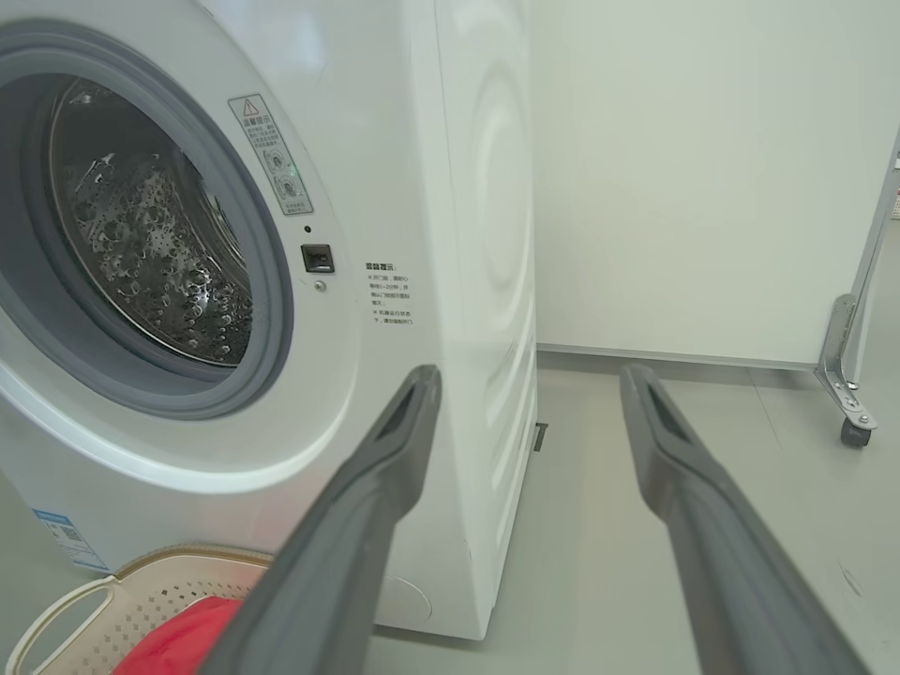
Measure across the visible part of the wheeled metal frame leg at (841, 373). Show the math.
Real size: about 25.0 cm
Edges: (832, 313), (853, 446)
Size in the image = sqrt((853 - 832)^2 + (446 - 313)^2) = 135 px
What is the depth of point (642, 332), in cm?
94.6
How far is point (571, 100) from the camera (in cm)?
77.1
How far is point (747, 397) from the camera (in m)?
0.94
